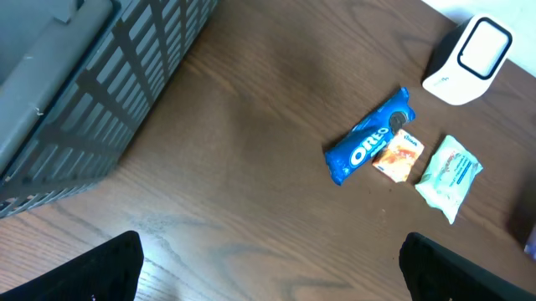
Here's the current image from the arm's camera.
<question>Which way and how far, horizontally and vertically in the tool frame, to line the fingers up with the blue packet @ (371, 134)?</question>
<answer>right by 0.154 m and down by 0.087 m</answer>
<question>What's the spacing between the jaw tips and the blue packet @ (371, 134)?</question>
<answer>0.359 m</answer>
